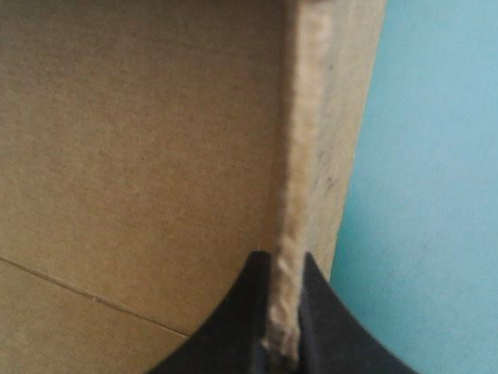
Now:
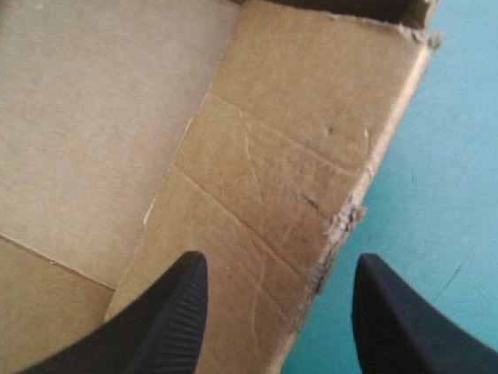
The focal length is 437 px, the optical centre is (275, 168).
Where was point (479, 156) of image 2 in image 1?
[477, 305]
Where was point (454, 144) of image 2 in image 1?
[459, 294]
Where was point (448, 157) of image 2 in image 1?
[455, 303]
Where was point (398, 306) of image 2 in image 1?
on the gripper
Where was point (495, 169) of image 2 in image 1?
[489, 314]
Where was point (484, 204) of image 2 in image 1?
[483, 340]
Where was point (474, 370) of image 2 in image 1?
on the gripper
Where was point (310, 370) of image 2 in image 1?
out of view
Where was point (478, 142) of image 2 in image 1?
[475, 294]
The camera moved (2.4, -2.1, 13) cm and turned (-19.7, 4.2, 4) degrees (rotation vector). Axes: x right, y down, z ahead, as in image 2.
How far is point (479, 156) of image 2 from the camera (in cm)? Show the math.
Match in image 1: (477, 305)
Lens distortion: small
Corrected for the turn = (477, 305) rotated by (19.7, -4.2, -4) degrees = (435, 137)
Disparity in x = 435 - 479 = -44 px
Pixels from centre = 435 - 275 = 160 px
Depth = (focal length × move right - pixels from centre × move ahead) / disparity = (437 × 2.4 - 160 × 13) / (-44) = (1048.8 - 2080) / (-44) = -1031.2 / (-44) = 23.4 cm
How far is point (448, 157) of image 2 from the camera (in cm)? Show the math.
Match in image 1: (455, 303)
Lens distortion: small
Corrected for the turn = (455, 303) rotated by (19.7, -4.2, -4) degrees = (415, 136)
Disparity in x = 415 - 448 = -33 px
Pixels from centre = 415 - 275 = 140 px
Depth = (focal length × move right - pixels from centre × move ahead) / disparity = (437 × 2.4 - 140 × 13) / (-33) = (1048.8 - 1820) / (-33) = -771.2 / (-33) = 23.4 cm
